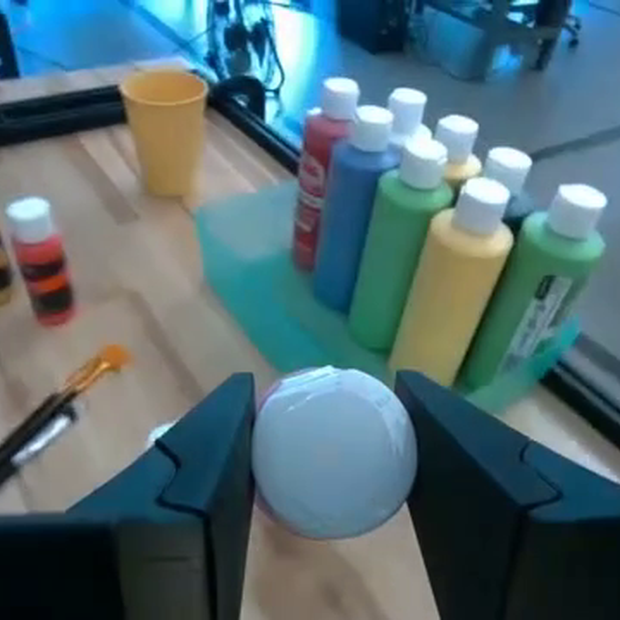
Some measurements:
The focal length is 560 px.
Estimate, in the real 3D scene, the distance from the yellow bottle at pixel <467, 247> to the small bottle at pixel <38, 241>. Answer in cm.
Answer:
They're about 28.2 centimetres apart.
